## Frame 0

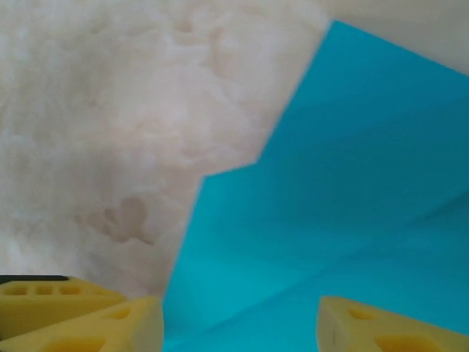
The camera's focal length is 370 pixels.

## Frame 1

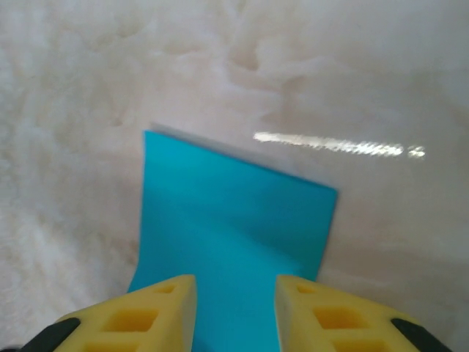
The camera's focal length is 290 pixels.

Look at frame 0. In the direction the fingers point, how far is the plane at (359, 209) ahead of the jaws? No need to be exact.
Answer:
4cm
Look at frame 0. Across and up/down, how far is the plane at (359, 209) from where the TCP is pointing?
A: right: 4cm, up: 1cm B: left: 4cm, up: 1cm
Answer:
A
